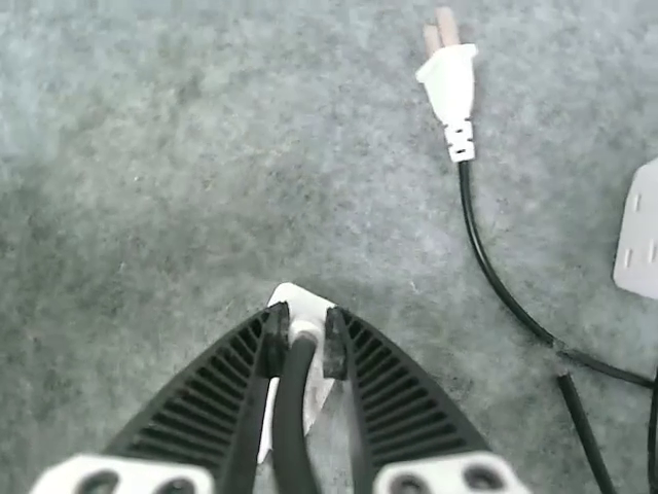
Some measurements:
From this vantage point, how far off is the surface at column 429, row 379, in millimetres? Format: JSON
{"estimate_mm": 100}
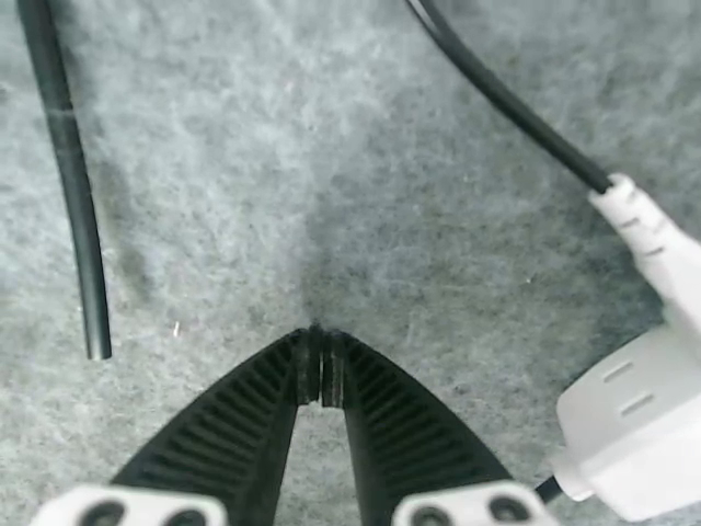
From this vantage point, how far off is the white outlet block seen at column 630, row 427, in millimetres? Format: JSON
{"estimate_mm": 106}
